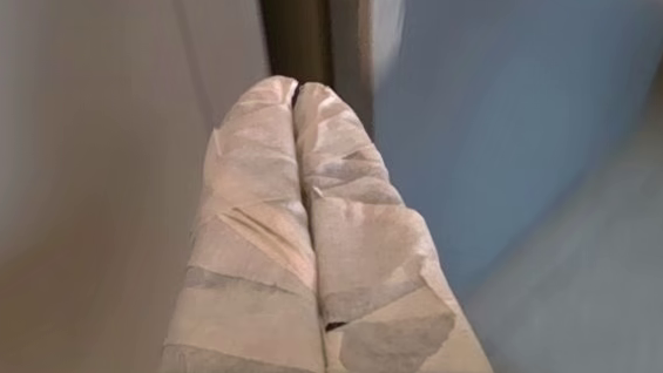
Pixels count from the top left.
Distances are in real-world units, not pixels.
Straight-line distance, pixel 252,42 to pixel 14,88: 0.198 meters.
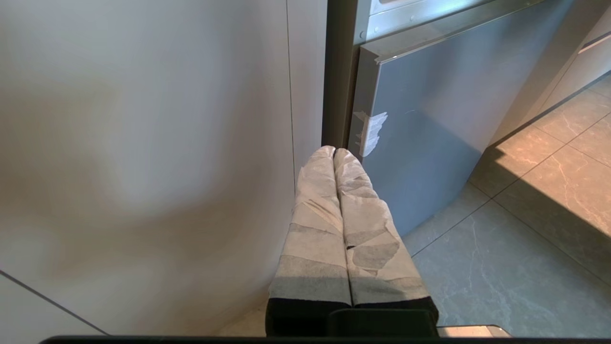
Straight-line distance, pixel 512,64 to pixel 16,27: 0.848 meters.
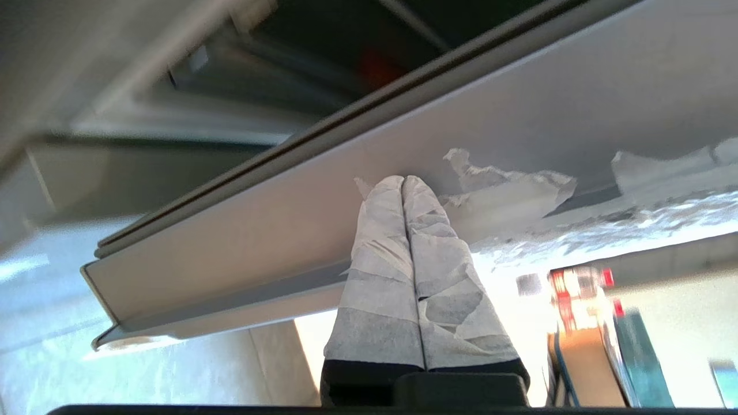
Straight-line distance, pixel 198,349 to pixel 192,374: 0.069 meters.
